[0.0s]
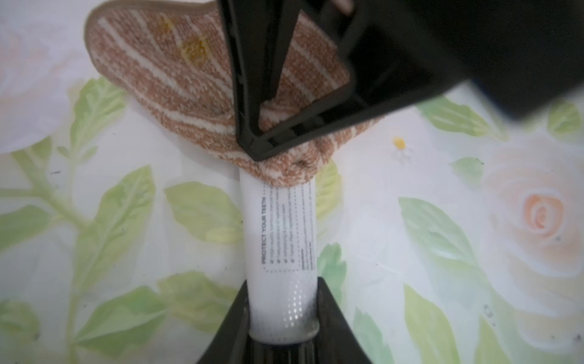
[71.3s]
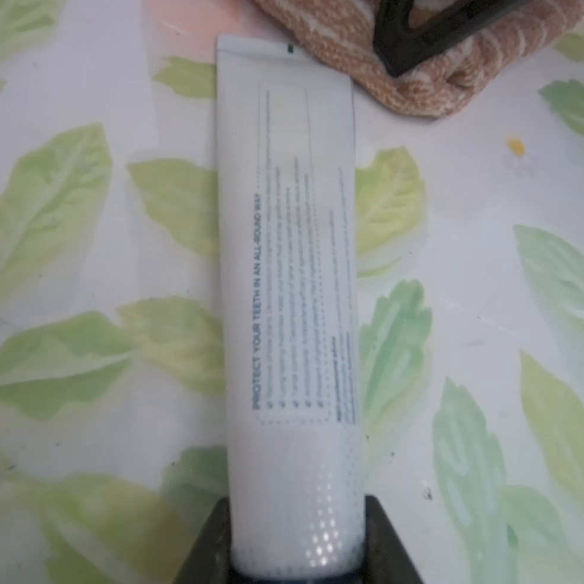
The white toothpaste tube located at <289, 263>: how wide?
36 mm
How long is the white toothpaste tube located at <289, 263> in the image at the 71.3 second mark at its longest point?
147 mm
